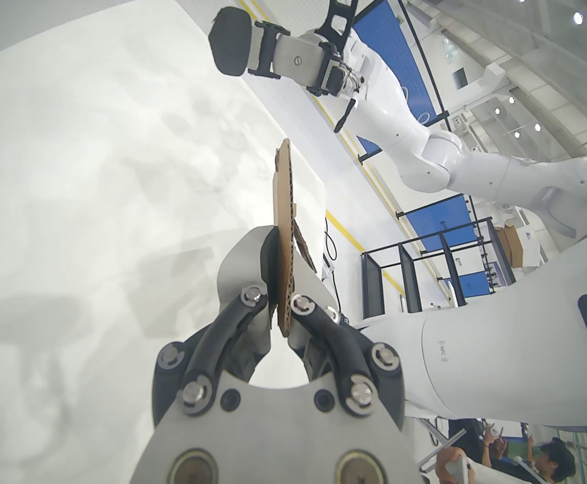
Determine whether the spot at pixel (442,221) is positioned at a distance of less than 2 m from the camera.
a. No
b. Yes
a
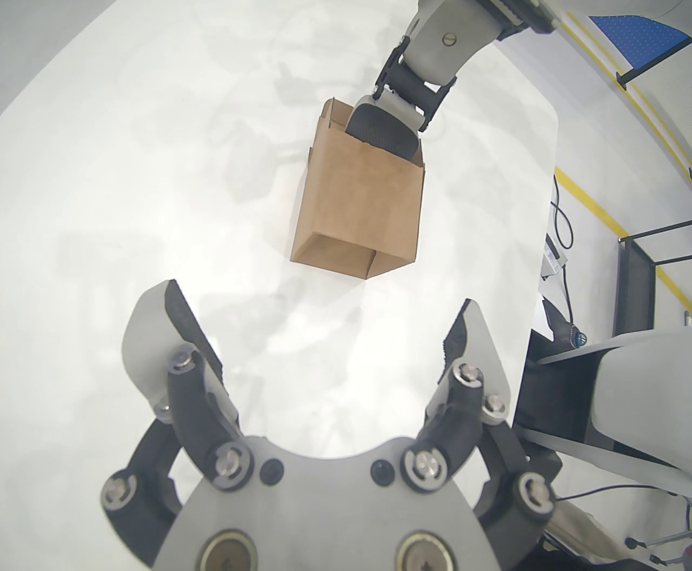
Determine whether the spot at pixel (263,27) is positioned at a distance of less than 0.1 m from the camera.
a. Yes
b. No
b
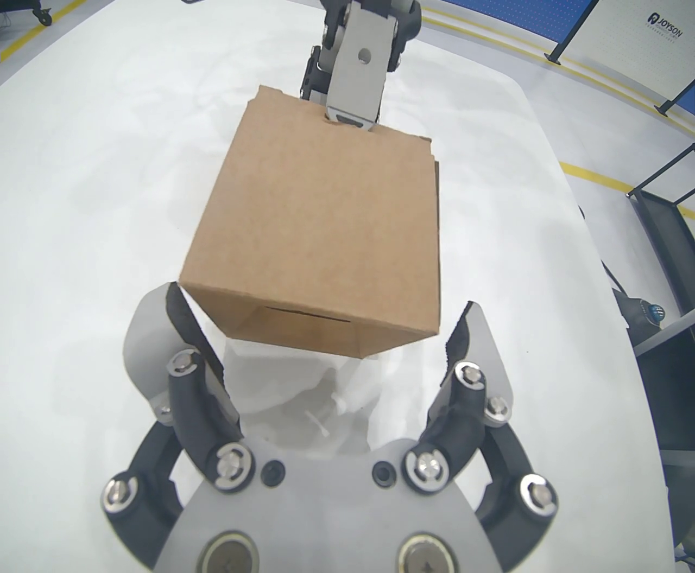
Determine whether the spot at pixel (401,151) is positioned at a distance of less than 0.048 m from the camera.
a. No
b. Yes
a
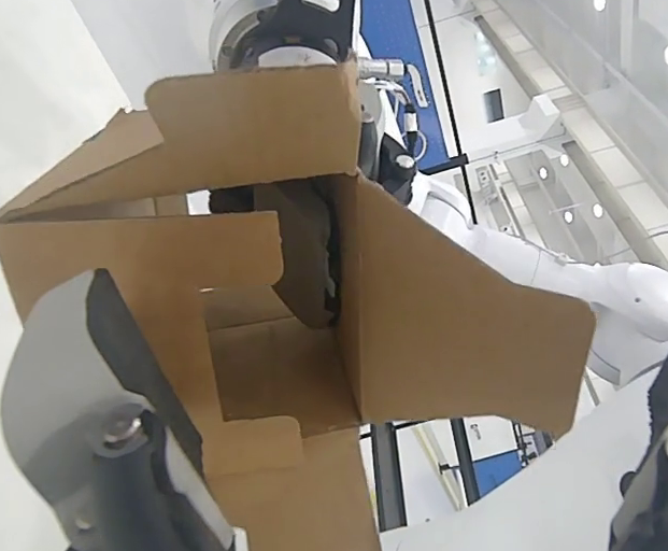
Determine whether the spot at pixel (525,142) is positioned at a distance of less than 5 m from the camera.
a. Yes
b. No
b
